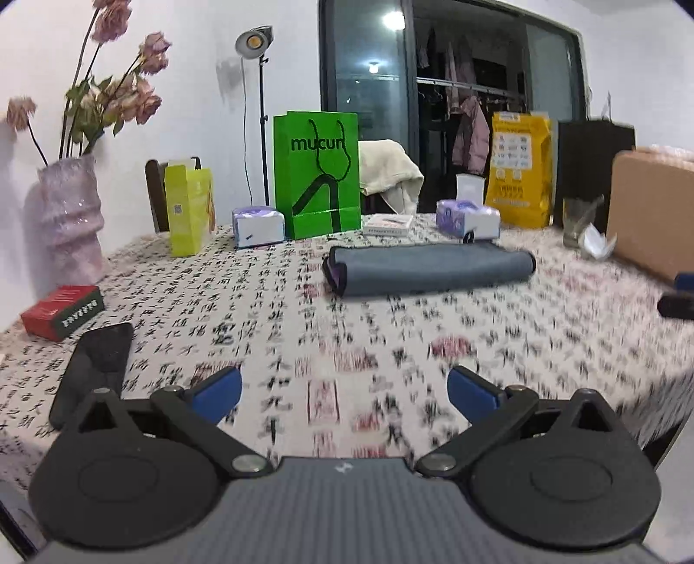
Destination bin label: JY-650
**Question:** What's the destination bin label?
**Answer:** The destination bin label is JY-650.

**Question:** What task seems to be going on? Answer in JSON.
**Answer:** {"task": "possibly folding or rolling a grey cloth on a table"}

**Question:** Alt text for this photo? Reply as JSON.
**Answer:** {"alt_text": "A black gripper facing a table with a patterned cloth, a rolled grey fabric, bags, boxes and a vase of flowers"}

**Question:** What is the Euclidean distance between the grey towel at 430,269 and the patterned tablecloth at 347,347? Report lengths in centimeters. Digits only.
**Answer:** 16.8

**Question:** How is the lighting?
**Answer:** Bright and fairly even indoors

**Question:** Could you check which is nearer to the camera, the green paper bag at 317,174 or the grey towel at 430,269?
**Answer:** grey towel

